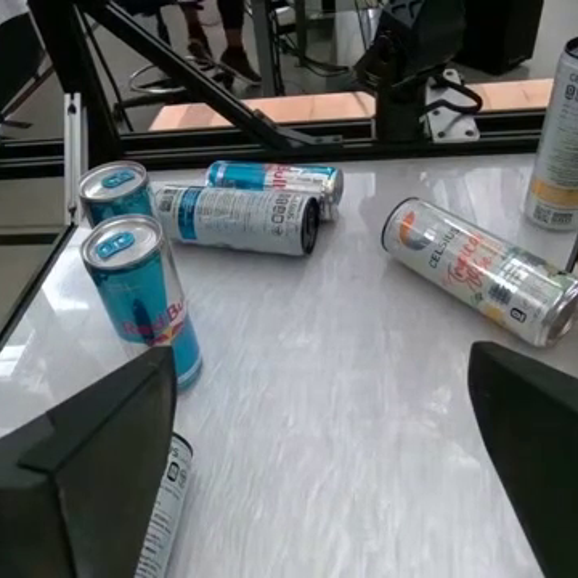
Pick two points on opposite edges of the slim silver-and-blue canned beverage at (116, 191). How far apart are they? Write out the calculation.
Actual size ≈ 4.9 cm
Opposite edges: (81, 198), (149, 185)
Apparent size = √((149 - 81)² + (198 - 185)²) = 69 px
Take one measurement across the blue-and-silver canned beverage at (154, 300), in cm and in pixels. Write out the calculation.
Actual size ≈ 5.1 cm
Opposite edges: (111, 320), (181, 288)
Apparent size = √((181 - 111)² + (320 - 288)²) = 77 px
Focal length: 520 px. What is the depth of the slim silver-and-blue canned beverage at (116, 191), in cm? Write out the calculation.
Distance from the camera = focal length × actual size / apparent size = 520 × 4.9 / 69 = 36.9 cm
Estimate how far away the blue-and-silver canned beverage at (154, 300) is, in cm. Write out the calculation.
Distance from the camera = focal length × actual size / apparent size = 520 × 5.1 / 77 = 34.4 cm
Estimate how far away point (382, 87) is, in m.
0.554
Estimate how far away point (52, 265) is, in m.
0.541
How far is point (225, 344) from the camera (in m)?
0.431
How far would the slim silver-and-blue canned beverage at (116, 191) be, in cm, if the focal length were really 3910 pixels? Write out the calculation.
Distance from the camera = focal length × actual size / apparent size = 3910 × 4.9 / 69 = 277.7 cm
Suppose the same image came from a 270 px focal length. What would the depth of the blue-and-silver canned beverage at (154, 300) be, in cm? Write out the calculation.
Distance from the camera = focal length × actual size / apparent size = 270 × 5.1 / 77 = 17.9 cm
